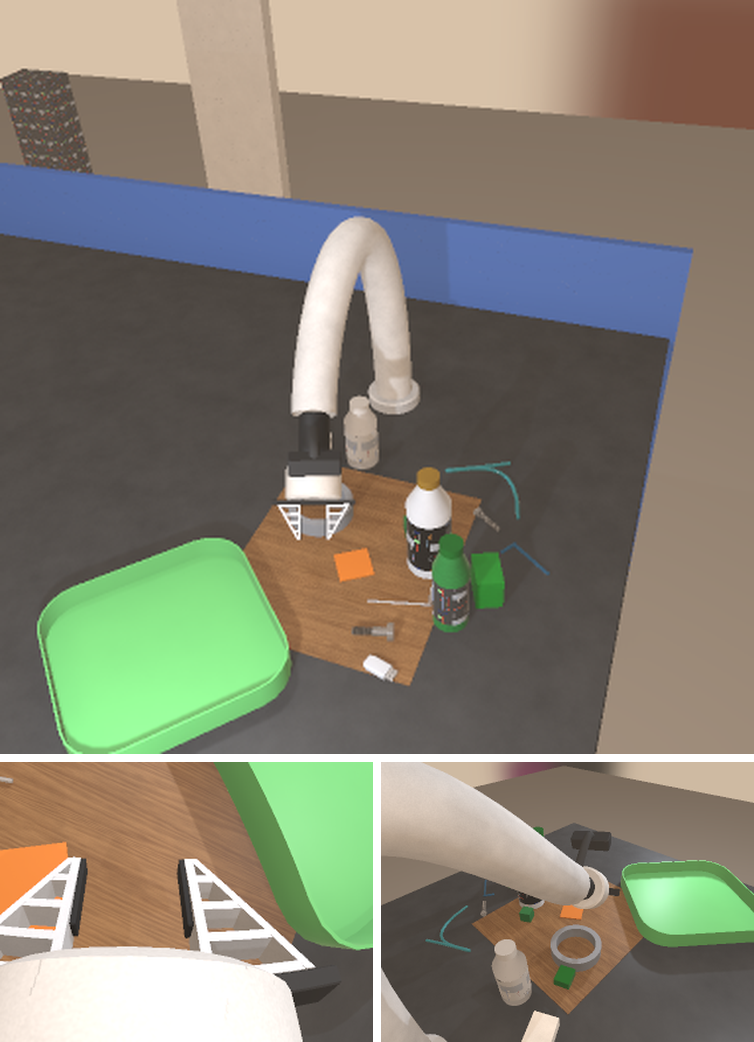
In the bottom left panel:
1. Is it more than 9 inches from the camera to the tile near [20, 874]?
no
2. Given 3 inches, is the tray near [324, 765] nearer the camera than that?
no
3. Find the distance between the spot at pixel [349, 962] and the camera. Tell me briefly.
Maybe 8.6 inches.
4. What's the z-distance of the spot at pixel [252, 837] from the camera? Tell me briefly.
Roughly 7.5 inches from the viewpoint.
